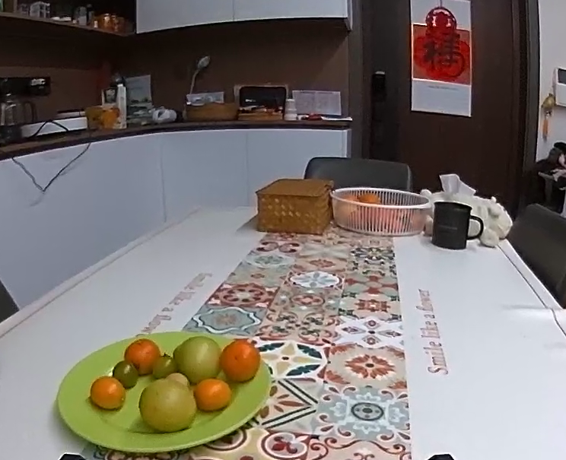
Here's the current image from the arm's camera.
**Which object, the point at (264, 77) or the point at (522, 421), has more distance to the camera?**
The point at (264, 77) lies farther out.

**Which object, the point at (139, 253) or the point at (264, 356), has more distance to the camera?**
The point at (139, 253) lies farther out.

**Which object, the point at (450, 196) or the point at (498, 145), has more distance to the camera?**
The point at (498, 145) lies farther out.

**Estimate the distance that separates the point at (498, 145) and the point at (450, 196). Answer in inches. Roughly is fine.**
roughly 60 in

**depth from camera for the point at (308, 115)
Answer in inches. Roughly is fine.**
92 in from the camera.

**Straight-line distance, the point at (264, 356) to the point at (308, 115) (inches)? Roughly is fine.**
roughly 76 in

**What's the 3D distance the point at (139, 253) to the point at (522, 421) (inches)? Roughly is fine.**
32 in

